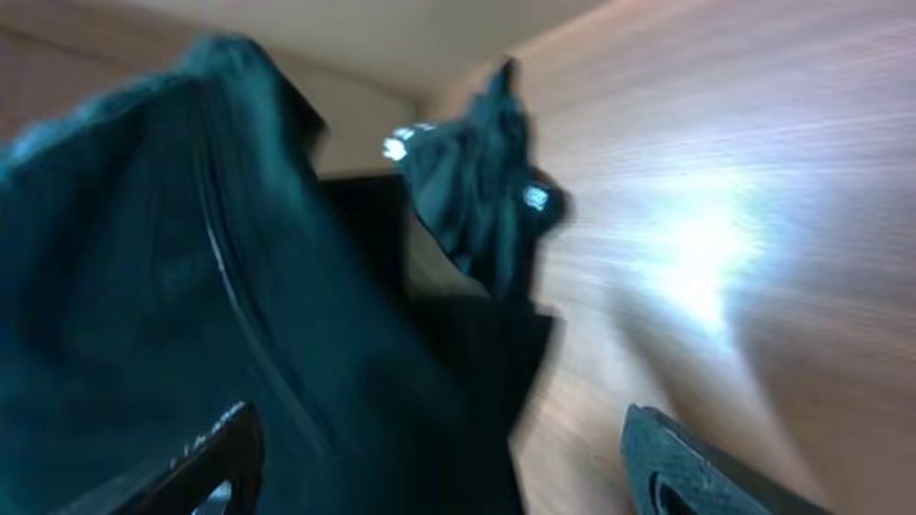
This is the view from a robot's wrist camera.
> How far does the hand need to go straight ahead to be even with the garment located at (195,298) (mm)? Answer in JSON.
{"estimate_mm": 81}
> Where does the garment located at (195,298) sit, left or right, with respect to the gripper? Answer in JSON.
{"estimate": "left"}
